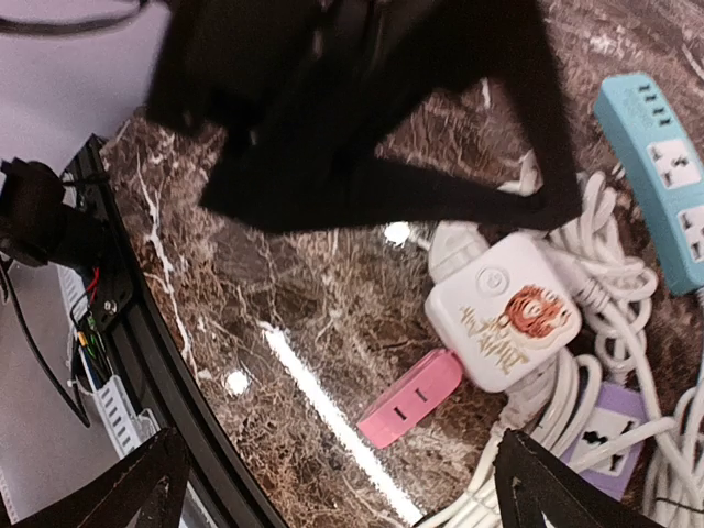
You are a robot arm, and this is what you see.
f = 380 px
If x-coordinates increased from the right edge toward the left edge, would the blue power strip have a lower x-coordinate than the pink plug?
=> Yes
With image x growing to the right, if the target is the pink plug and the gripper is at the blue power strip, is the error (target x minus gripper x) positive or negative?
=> Negative
